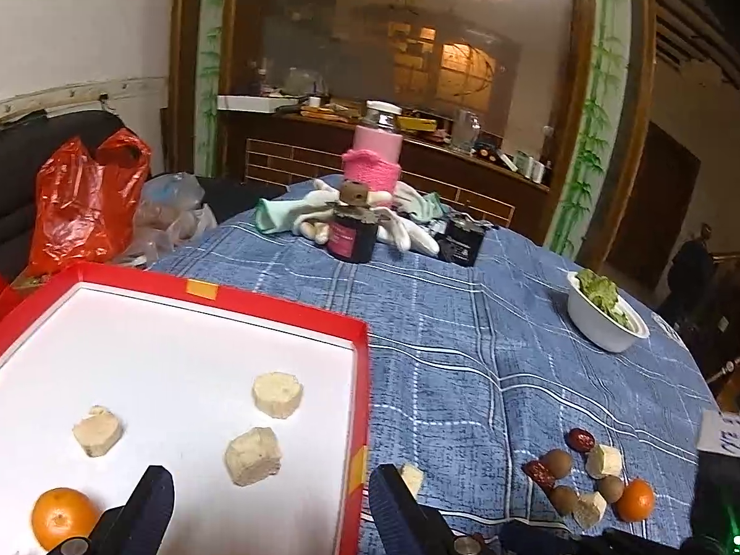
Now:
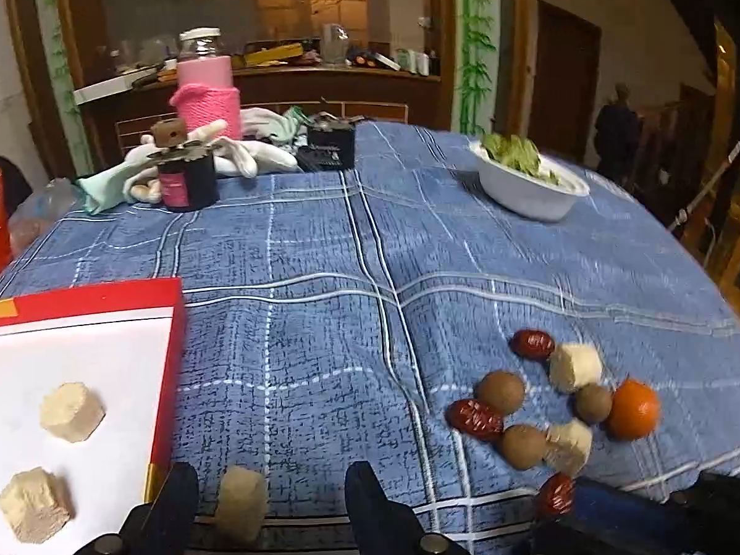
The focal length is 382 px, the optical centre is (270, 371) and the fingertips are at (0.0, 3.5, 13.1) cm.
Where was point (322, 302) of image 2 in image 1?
[452, 372]
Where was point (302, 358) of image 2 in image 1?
[440, 407]
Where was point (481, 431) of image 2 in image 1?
[541, 483]
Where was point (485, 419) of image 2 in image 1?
[545, 476]
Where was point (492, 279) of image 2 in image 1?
[564, 388]
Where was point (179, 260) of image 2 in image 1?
[349, 304]
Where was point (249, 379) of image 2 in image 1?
[405, 410]
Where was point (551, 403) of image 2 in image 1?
[584, 482]
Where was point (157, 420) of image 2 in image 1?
[353, 422]
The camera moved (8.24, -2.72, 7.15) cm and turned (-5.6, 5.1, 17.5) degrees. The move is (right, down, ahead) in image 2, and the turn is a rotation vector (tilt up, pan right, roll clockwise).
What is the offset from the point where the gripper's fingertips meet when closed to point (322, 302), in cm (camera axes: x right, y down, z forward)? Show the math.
Same point in image 1: (452, 372)
Lens distortion: too large to triangulate
Depth: about 22.6 cm
Right of the camera = (x - centre x) * depth / focal length = (322 - 270) * 22.6 / 382 = 3.1 cm
Down from the camera = (y - centre y) * depth / focal length = (302 - 371) * 22.6 / 382 = -4.1 cm
From the fingertips = (right, down, depth) - fingertips = (3.1, -4.1, 22.6) - (0.0, 3.5, 13.1) = (3.1, -7.6, 9.5) cm
If I closed now, would that point be between the fingertips? no
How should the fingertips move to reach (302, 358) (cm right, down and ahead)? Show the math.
Same point in image 1: (440, 407)
Lens distortion: too large to triangulate
Depth: about 19.8 cm
Right of the camera = (x - centre x) * depth / focal length = (302 - 270) * 19.8 / 382 = 1.7 cm
Down from the camera = (y - centre y) * depth / focal length = (358 - 371) * 19.8 / 382 = -0.7 cm
From the fingertips = (right, down, depth) - fingertips = (1.7, -0.7, 19.8) - (0.0, 3.5, 13.1) = (1.7, -4.2, 6.7) cm
If I closed now, would that point be between the fingertips? no
